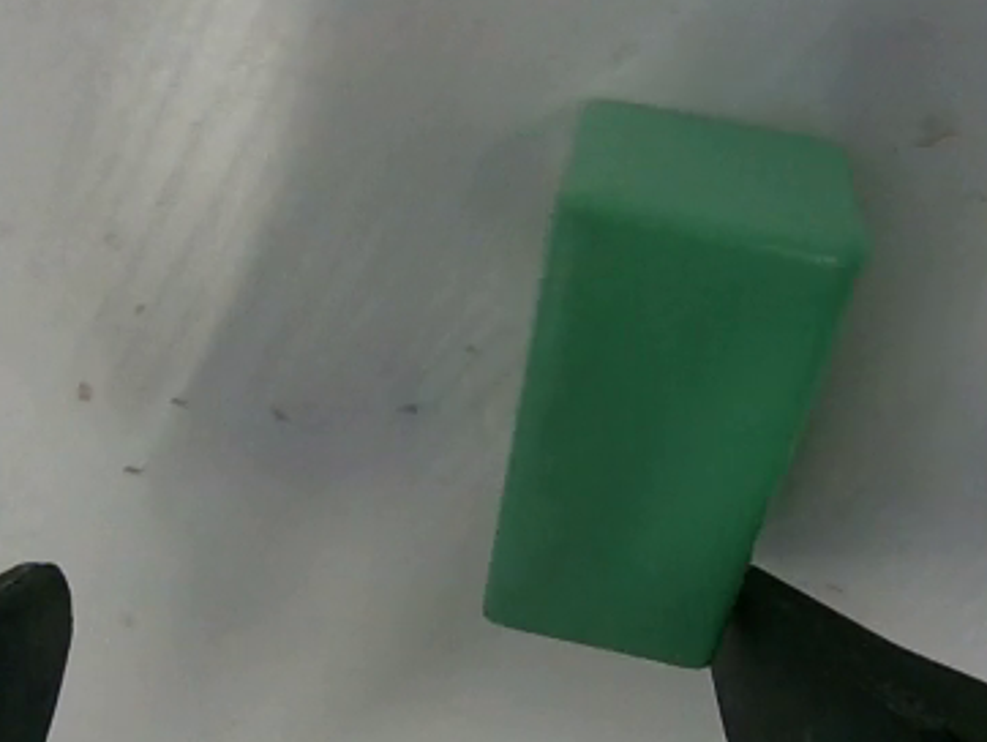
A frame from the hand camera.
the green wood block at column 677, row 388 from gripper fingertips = 2.3 inches
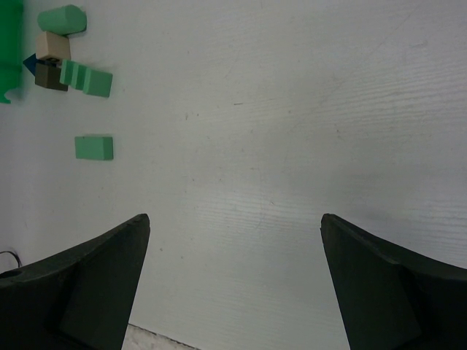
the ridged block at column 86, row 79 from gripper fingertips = 11.3 inches
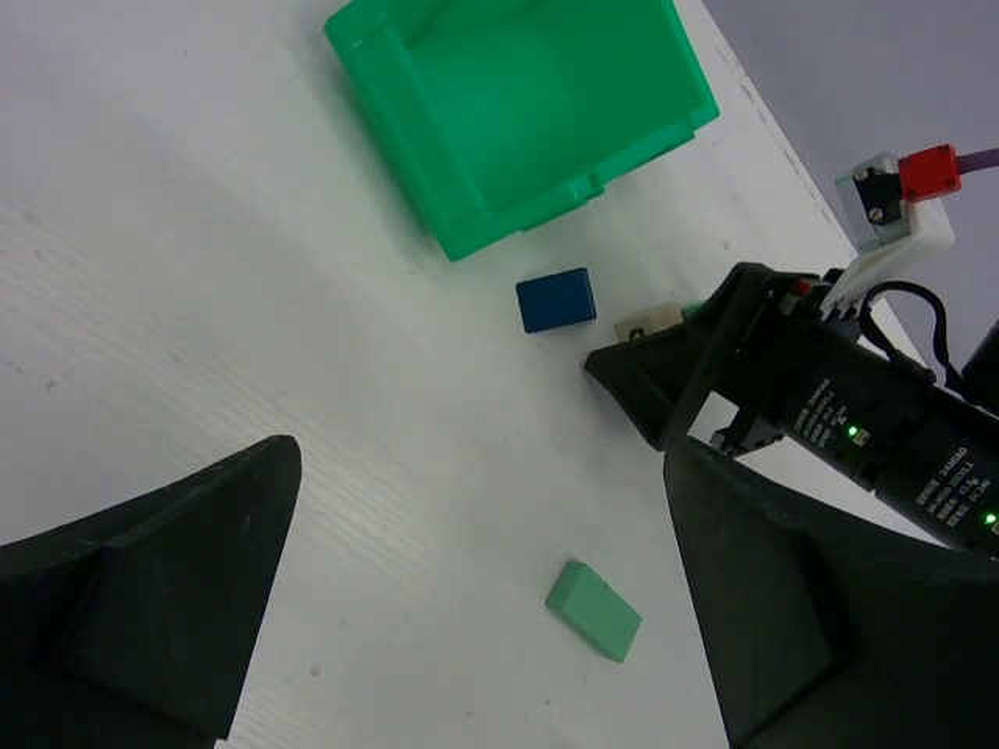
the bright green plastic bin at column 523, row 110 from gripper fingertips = 11.1 inches
